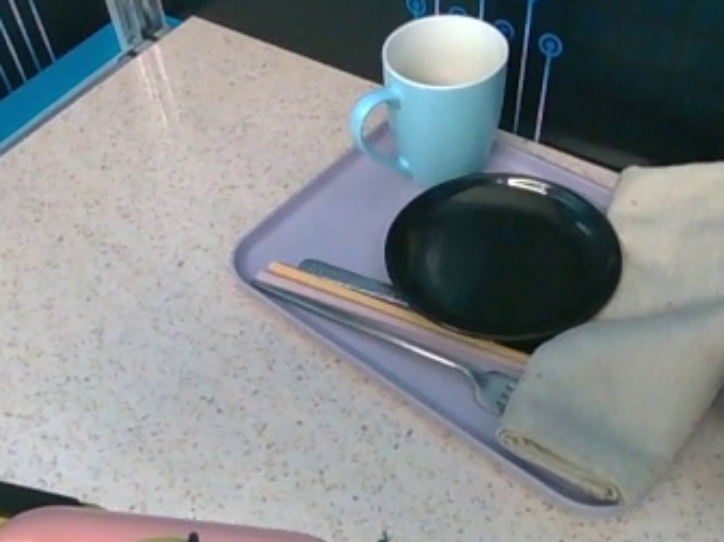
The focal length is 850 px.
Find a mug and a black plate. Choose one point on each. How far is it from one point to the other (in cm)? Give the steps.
Mug: at (446, 96), depth ≈ 54.5 cm
Black plate: at (506, 253), depth ≈ 56.1 cm
Difference in the image plane ≈ 11.0 cm
Depth difference = 56.1 - 54.5 = 1.6 cm
Straight-line distance = √(difference in the image plane² + depth difference²) = √(11.0² + 1.6²) = 11.1 cm
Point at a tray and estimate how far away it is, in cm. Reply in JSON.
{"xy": [307, 245], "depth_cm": 60.2}
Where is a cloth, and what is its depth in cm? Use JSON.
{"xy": [653, 316], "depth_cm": 49.0}
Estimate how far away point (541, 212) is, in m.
0.575
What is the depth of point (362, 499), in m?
0.476
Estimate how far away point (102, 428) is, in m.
0.529
